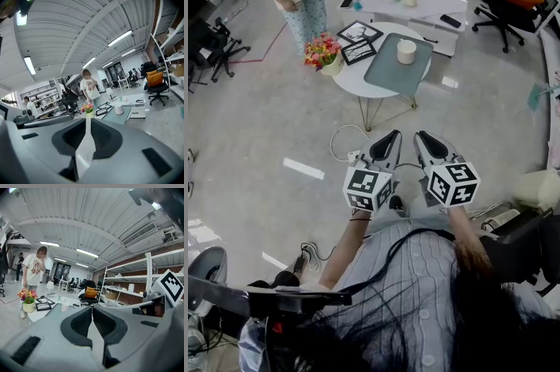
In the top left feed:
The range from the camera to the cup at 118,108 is 0.5 meters.
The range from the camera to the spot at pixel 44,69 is 2.3 meters.
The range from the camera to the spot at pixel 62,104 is 2.7 meters.
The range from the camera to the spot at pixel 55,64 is 2.3 meters.
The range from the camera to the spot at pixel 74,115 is 2.5 meters.
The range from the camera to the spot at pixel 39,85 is 4.8 meters.
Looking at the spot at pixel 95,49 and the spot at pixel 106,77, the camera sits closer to the spot at pixel 95,49.
